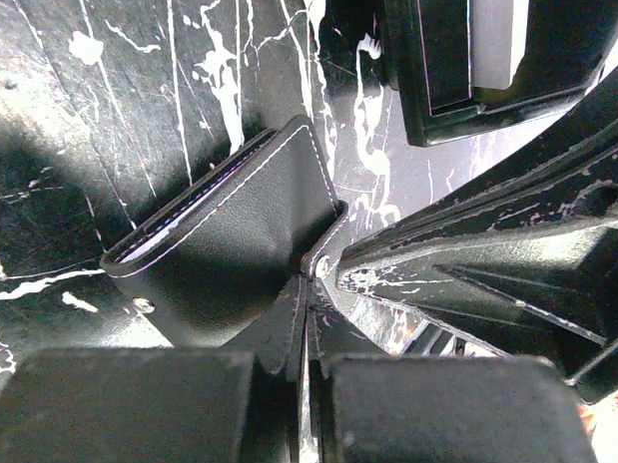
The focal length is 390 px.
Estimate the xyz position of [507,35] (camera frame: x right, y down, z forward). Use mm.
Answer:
(68, -67, 132)

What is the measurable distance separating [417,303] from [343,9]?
11.3 cm

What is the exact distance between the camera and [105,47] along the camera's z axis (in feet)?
0.301

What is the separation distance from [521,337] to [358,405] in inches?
4.73

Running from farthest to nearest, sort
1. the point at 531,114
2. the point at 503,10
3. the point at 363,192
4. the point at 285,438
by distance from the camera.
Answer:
the point at 363,192, the point at 531,114, the point at 503,10, the point at 285,438

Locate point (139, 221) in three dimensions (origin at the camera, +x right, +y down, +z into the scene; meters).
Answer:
(-0.049, -0.003, 0.111)

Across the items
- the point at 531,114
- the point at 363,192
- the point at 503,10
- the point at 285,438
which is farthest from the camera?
the point at 363,192

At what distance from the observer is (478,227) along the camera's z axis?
0.106 meters

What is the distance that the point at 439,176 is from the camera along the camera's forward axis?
0.262m

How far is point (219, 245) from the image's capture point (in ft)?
0.372

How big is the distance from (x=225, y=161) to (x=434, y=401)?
108 millimetres

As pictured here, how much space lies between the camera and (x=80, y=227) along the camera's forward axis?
100 millimetres

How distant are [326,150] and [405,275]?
0.067m

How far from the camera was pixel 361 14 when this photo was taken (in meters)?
0.156

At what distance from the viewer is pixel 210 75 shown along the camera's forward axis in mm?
114

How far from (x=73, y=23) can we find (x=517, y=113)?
149 millimetres

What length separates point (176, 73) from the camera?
106 mm

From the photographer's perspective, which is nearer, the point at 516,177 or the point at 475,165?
the point at 516,177

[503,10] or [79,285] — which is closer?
[79,285]

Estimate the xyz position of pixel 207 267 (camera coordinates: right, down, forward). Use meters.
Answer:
(-0.029, 0.011, 0.113)

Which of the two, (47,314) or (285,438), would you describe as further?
(47,314)

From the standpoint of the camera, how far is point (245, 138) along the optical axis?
0.131 metres

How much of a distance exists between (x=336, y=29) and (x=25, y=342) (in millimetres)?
143
